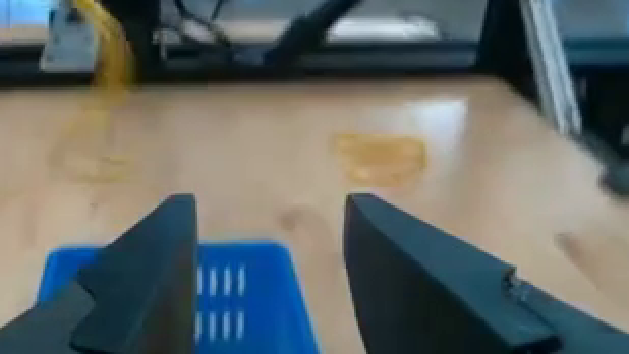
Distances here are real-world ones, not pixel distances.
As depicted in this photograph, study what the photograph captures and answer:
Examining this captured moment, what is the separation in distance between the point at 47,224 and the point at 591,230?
0.352 metres

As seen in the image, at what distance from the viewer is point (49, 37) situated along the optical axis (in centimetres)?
60.8

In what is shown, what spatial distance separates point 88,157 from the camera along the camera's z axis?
0.477m

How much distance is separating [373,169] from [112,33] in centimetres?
25.6

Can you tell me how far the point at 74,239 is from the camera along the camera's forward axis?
0.394 m

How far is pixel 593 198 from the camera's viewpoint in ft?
1.635

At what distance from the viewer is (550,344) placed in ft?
0.216

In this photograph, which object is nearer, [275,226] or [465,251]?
[465,251]

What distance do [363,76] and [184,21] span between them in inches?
7.10

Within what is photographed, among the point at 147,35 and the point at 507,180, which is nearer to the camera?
the point at 507,180

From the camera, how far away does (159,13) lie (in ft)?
1.931

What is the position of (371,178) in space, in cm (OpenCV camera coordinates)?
(3.9, 0.0, 49.2)

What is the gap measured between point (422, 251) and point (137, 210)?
1.202ft

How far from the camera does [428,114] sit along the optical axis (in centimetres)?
59.2

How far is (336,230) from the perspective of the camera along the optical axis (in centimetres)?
43.3

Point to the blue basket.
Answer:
(229, 328)

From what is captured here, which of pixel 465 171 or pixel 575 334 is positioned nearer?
pixel 575 334

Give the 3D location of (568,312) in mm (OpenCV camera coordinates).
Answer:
(25, 14, 73)
